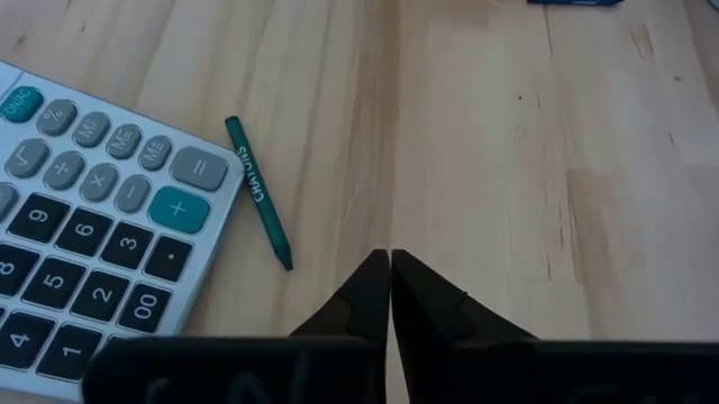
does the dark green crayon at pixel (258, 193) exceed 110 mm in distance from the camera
Yes.
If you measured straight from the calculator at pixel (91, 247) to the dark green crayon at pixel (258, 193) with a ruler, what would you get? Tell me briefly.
approx 72 mm
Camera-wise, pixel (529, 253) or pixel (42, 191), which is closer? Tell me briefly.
Pixel (42, 191) is the nearer one.
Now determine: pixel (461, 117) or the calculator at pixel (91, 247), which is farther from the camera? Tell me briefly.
Pixel (461, 117), it's more distant.
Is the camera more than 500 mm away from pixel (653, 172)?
No.
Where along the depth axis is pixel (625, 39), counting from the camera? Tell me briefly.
The depth is 286 mm.
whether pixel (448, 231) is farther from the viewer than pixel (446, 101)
No.
